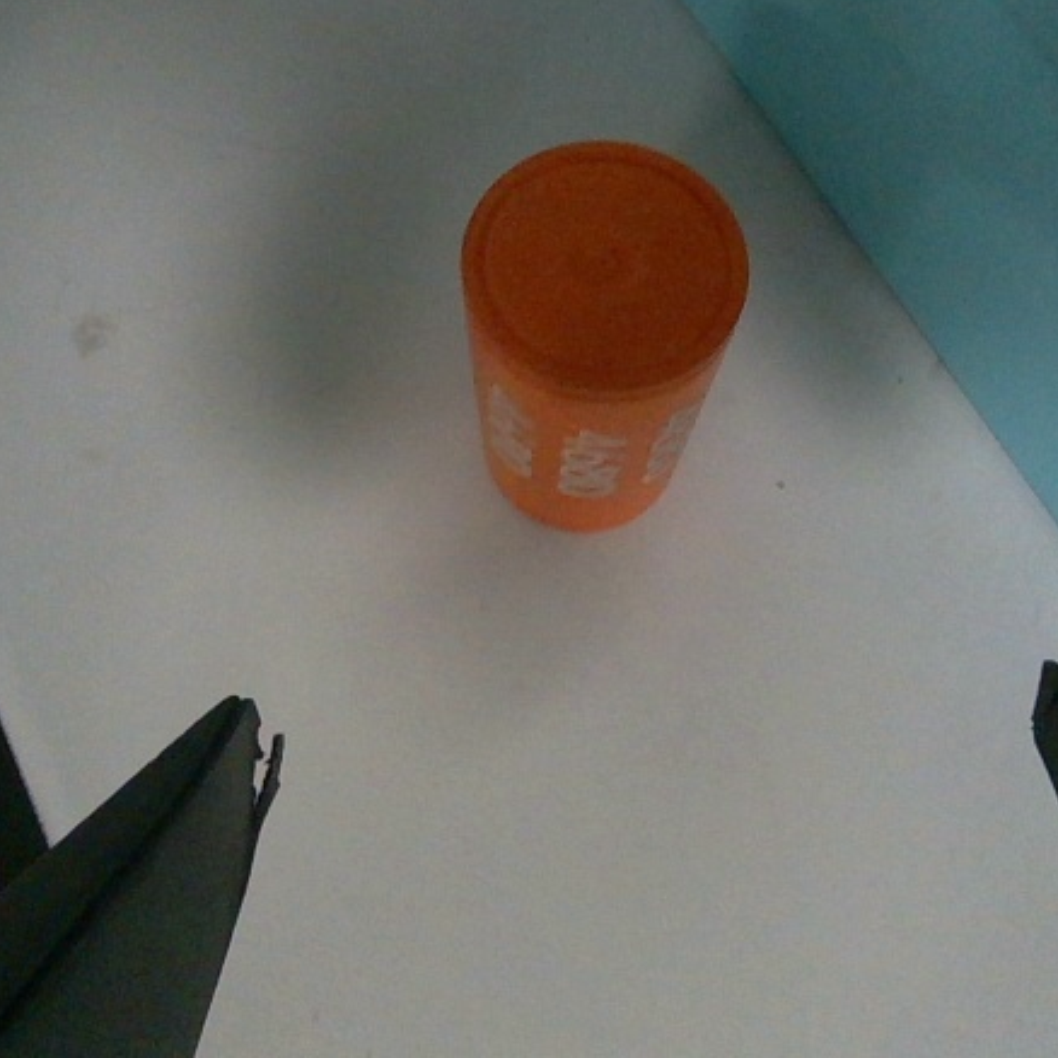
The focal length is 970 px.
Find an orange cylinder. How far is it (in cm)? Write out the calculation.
Position in the image: (605, 254)
Opposite edges: (464, 280), (709, 382)
Apparent size = sqrt((709 - 464)**2 + (382 - 280)**2) = 265 px
Actual size ~ 4.1 cm
Depth = focal length * actual size / apparent size = 970 * 4.1 / 265 = 15.0 cm
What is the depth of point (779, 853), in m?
0.200
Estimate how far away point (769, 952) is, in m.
0.194
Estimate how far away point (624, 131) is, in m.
0.251
